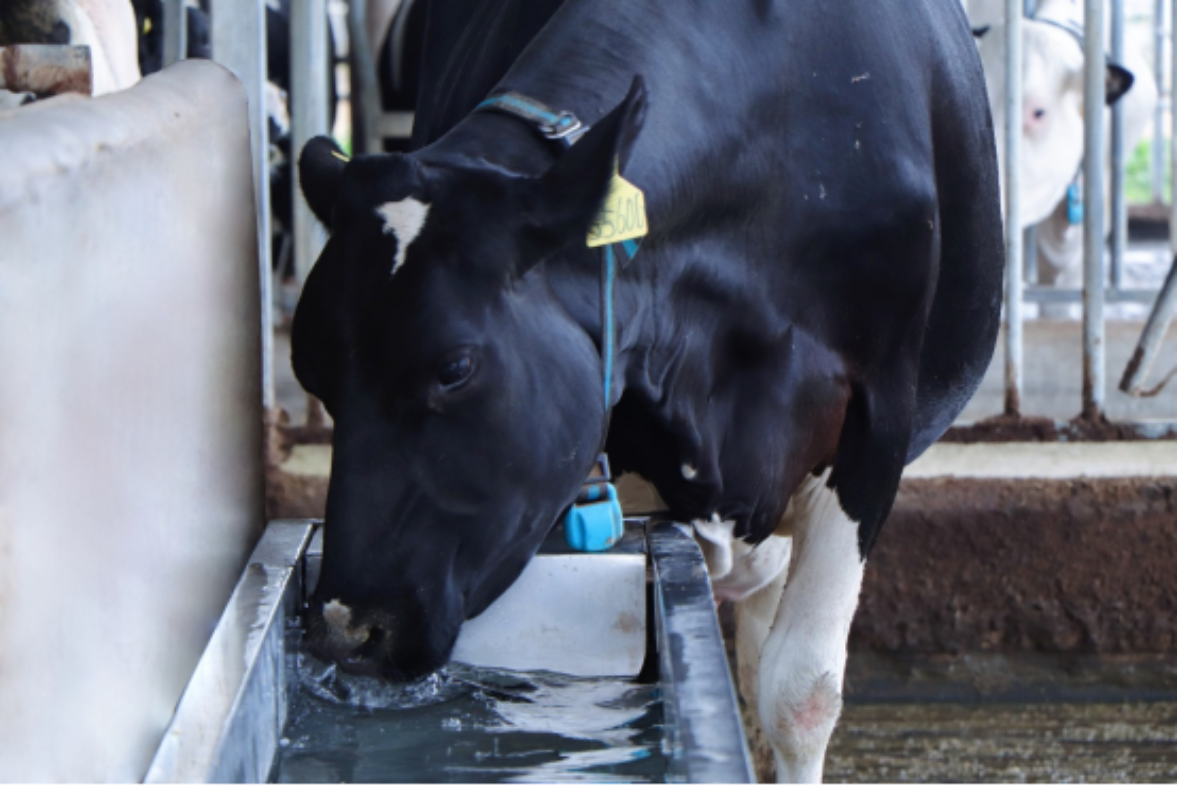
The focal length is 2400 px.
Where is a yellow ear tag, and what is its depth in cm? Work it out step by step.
Pixel: (619, 215)
Edge pixels: (604, 245), (634, 185)
Span in pixels = sqrt((634 - 604)**2 + (245 - 185)**2) = 67 px
Physical span ~ 6.5 cm
Distance = focal length * physical span / span in pixels = 2400 * 6.5 / 67 = 232.8 cm
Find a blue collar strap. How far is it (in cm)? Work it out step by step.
Pixel: (598, 487)
Edge pixels: (551, 109), (610, 547)
Span in pixels = sqrt((610 - 551)**2 + (547 - 109)**2) = 442 px
Physical span ~ 47.0 cm
Distance = focal length * physical span / span in pixels = 2400 * 47.0 / 442 = 255.2 cm
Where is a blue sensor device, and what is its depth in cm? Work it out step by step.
Pixel: (595, 515)
Edge pixels: (587, 551), (604, 457)
Span in pixels = sqrt((604 - 587)**2 + (551 - 457)**2) = 96 px
Physical span ~ 10.1 cm
Distance = focal length * physical span / span in pixels = 2400 * 10.1 / 96 = 252.5 cm
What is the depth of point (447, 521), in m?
2.293
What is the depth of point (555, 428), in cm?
235.7
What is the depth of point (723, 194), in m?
2.671
